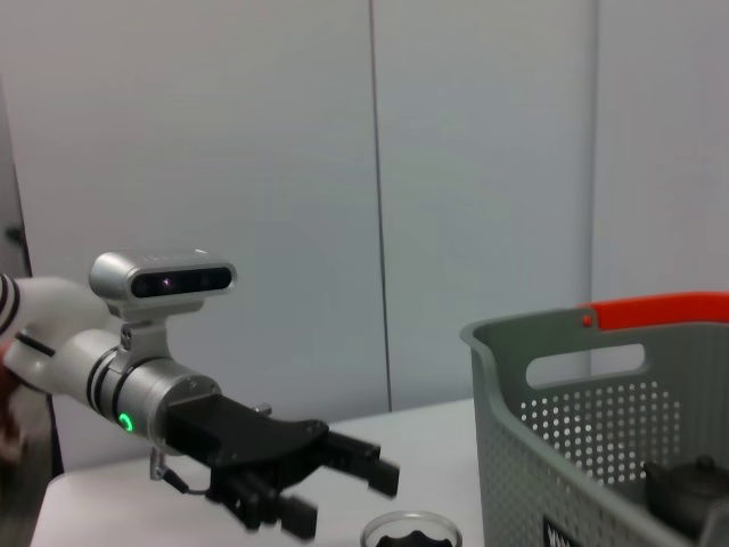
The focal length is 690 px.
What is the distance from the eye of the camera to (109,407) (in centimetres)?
50.6

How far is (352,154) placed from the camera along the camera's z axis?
2.731 ft

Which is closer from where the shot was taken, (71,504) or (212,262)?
(212,262)

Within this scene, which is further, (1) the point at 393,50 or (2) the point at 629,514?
(1) the point at 393,50

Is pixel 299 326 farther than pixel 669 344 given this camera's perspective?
Yes

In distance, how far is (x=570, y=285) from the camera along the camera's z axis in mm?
922

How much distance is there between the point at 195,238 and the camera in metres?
0.817

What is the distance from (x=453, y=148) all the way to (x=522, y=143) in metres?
0.088

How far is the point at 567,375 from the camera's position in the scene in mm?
956

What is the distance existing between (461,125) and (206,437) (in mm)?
533

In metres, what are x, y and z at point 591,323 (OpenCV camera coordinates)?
(0.181, 0.037, 0.569)

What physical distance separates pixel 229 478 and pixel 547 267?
0.597m

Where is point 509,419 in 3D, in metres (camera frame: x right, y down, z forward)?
(0.089, 0.091, 0.443)

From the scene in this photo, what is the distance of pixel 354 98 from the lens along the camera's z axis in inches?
32.15

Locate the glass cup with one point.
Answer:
(408, 529)

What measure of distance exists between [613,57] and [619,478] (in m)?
0.469

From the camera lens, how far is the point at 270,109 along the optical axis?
80.1 centimetres

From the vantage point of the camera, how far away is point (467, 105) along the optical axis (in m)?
0.842
